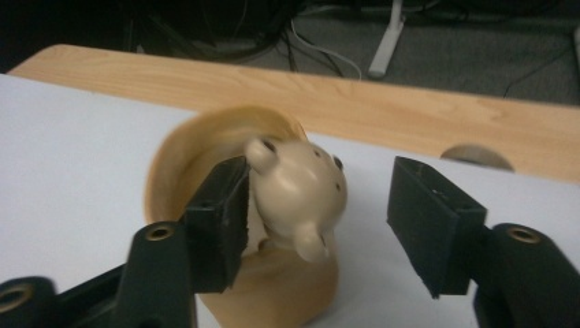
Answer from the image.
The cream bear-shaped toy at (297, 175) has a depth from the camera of 70 millimetres.
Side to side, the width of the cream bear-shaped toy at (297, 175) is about 21 millimetres.
